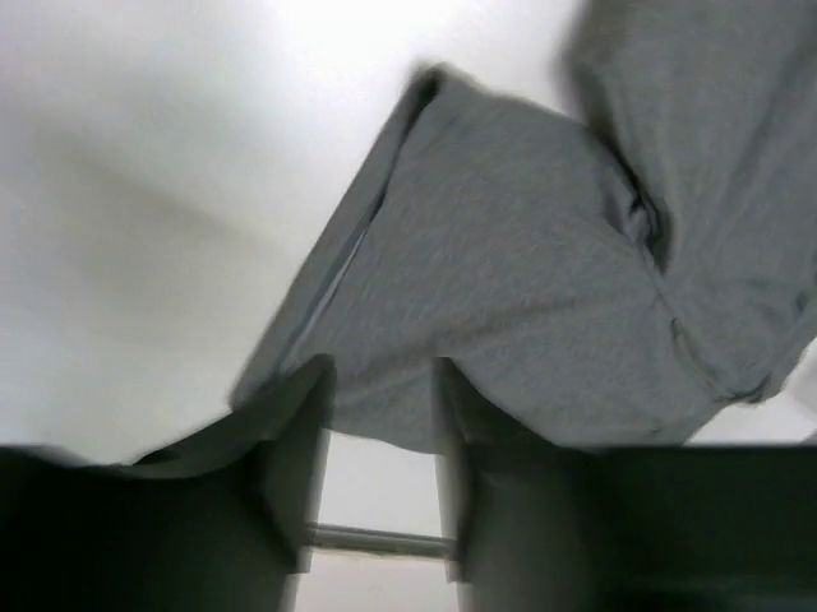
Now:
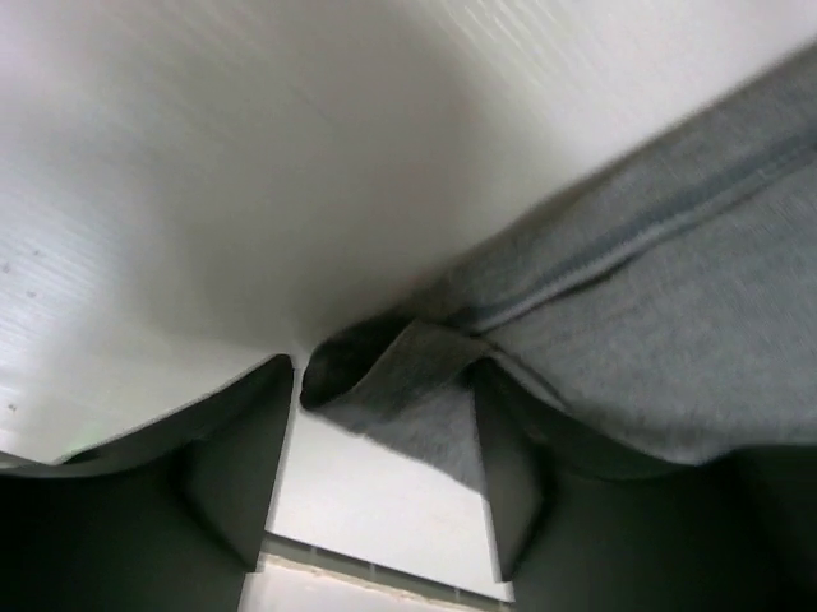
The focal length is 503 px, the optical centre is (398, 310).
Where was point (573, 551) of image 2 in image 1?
on the gripper
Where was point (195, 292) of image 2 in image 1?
[152, 305]
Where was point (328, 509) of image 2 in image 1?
hidden
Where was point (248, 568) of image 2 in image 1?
on the gripper
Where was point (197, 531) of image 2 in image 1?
on the gripper
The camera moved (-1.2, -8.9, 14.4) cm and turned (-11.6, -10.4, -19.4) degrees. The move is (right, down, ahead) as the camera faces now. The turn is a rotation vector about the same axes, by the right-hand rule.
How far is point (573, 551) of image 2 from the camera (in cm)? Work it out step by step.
Same point in image 1: it moves with the camera, so can't triangulate
Depth by eye ≈ 6.1 cm
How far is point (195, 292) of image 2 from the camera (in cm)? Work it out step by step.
Same point in image 1: (152, 305)
Lens distortion: small
Without the rotation = (152, 305) rotated by (11.6, 10.4, 19.4) degrees = (280, 142)
Shift in y = 142 − 292 = -150 px
Pixels from centre = 142 − 310 = -168 px
Depth = (focal length × move down − pixels from centre × move ahead) ÷ shift = (503 × (-8.9) − (-168) × 14.4) ÷ (-150) = (-4476.7 − (-2419.2)) ÷ (-150) = -2057.5 ÷ (-150) = 13.7 cm
